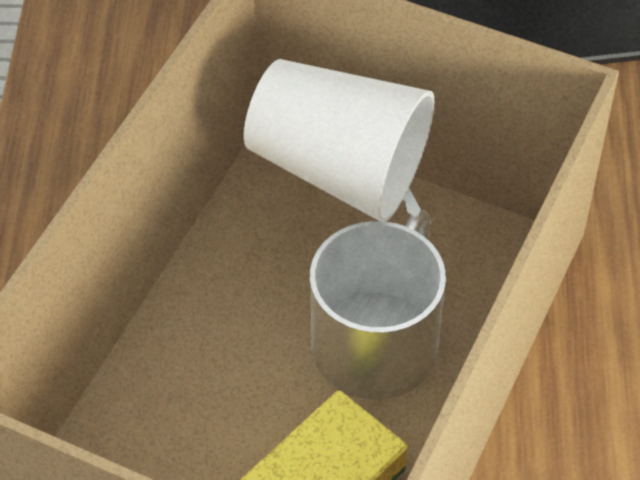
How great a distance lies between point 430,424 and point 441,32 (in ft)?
0.835

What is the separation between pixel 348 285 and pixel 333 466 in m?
0.146

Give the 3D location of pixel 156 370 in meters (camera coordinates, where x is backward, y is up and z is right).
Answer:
(-1.054, -0.087, -0.109)

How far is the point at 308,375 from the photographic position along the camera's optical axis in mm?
1051

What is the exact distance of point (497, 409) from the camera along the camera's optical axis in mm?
1017

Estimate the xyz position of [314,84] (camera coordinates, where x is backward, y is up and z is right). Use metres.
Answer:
(-0.998, 0.098, -0.003)

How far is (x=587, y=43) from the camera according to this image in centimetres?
122.0

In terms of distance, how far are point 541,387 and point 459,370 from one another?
0.055 meters

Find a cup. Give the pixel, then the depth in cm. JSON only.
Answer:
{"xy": [341, 132], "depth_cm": 98.0}

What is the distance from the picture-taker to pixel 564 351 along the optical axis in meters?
1.065

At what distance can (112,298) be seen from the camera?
103.4cm

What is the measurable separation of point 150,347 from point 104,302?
5.9cm

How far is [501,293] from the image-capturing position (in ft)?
2.912

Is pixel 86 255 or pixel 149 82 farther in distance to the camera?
pixel 149 82

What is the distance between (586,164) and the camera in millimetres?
1000

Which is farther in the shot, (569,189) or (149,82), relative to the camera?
(149,82)

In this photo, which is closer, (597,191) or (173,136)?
(173,136)

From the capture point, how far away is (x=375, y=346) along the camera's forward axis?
98.8cm
